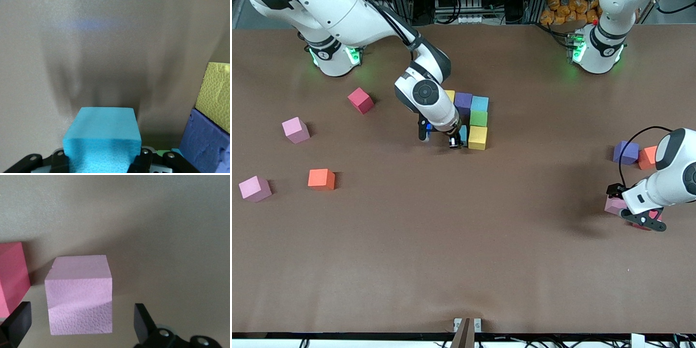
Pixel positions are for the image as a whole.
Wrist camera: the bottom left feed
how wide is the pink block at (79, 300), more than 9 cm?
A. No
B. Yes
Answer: A
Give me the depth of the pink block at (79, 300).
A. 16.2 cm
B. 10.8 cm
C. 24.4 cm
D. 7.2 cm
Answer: A
